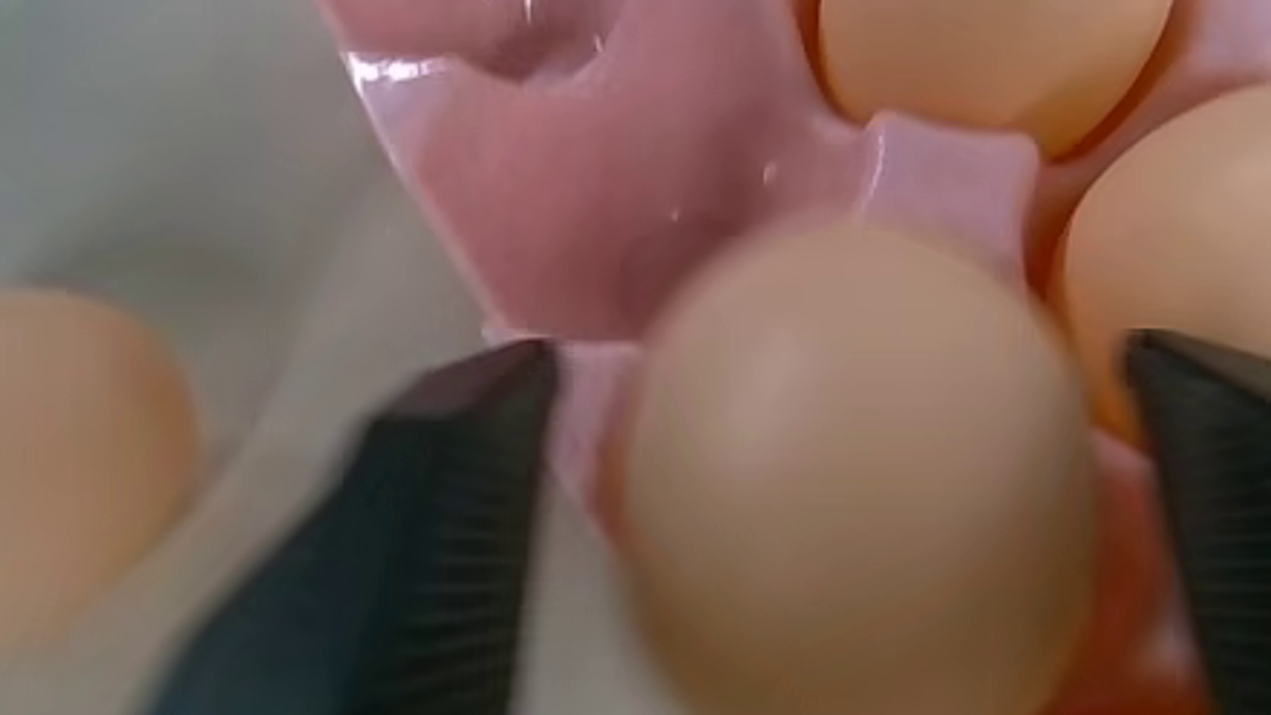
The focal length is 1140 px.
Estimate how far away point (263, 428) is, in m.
0.138
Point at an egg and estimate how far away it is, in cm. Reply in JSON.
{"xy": [857, 491], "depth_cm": 8.1}
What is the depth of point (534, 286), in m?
0.120
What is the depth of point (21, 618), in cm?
10.9
